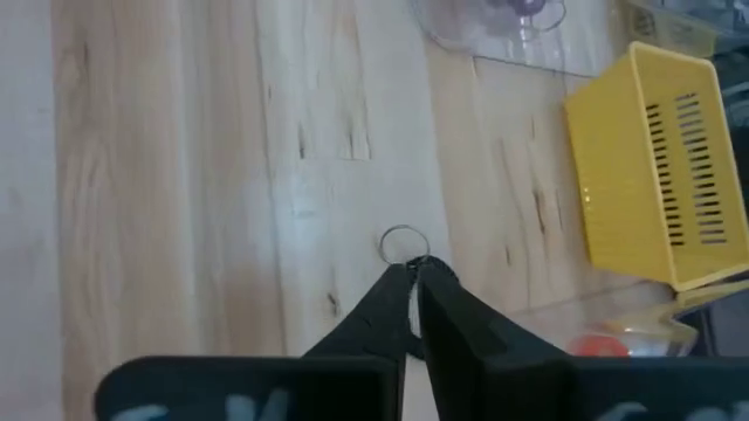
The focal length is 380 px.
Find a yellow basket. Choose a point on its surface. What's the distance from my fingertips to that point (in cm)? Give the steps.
Where the fingertips would meet: pixel (413, 277), depth ≈ 10.9 cm
Yellow basket: pixel (646, 142), depth ≈ 22.2 cm
Ahead = object depth − fingertip depth = 22.2 − 10.9 = 11.3 cm
Right of the fingertips ≈ 14.8 cm
Down from the fingertips ≈ -6.0 cm
Straight-line distance = √(ahead² + right² + down²) = √(11.3² + 14.8² + (-6.0)²) = 19.6 cm
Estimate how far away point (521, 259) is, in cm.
23.8
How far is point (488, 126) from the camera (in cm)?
24.0
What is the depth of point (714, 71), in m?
0.276
